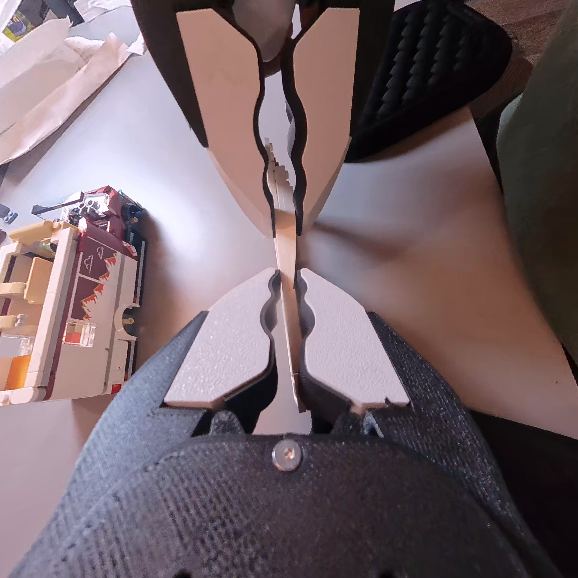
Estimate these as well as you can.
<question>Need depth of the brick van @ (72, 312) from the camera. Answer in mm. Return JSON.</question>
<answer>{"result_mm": 160}</answer>
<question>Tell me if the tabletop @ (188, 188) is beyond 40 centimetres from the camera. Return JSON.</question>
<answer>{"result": false}</answer>
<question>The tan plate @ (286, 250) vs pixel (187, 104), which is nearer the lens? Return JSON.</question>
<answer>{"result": "pixel (187, 104)"}</answer>
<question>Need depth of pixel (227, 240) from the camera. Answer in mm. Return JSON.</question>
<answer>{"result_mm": 219}</answer>
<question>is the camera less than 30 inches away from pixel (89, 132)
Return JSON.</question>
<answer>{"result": true}</answer>
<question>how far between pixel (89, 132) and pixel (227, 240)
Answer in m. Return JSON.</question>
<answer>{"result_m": 0.289}</answer>
